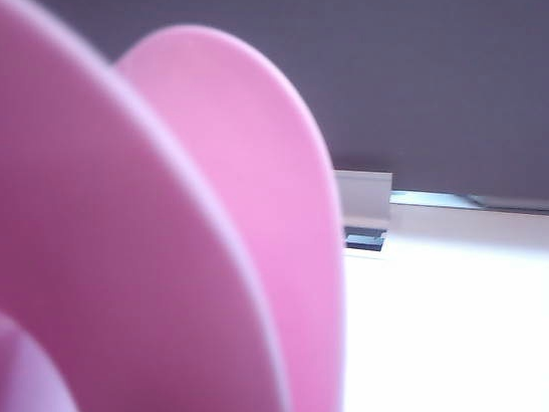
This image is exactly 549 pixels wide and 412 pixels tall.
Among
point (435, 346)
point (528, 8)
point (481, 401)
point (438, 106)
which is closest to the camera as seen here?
point (481, 401)

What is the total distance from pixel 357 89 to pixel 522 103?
17.2 cm

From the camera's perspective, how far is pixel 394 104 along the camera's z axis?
0.51 meters

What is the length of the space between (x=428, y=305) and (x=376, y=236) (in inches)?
5.21

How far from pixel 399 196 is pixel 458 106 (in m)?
0.14

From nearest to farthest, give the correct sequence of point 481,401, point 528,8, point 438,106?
point 481,401, point 528,8, point 438,106

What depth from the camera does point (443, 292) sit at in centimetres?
37.9

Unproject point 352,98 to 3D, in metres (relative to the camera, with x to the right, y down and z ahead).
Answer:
(0.089, -0.122, 0.519)

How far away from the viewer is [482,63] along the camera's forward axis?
465 mm

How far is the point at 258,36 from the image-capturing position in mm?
513

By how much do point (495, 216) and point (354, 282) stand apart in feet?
0.75

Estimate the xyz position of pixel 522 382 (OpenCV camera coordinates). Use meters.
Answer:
(0.156, 0.111, 0.281)

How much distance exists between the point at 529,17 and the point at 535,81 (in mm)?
64

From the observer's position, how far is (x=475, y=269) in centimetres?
41.3

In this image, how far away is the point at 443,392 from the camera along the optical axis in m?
0.28

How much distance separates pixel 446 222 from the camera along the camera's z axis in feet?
1.68

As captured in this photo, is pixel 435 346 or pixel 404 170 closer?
pixel 435 346

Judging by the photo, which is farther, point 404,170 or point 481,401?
point 404,170

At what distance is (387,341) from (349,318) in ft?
0.12

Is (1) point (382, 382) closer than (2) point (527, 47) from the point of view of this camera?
Yes

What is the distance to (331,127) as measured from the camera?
0.54 metres

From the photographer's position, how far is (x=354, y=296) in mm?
379

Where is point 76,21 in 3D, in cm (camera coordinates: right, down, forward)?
(-23.6, -22.0, 55.8)
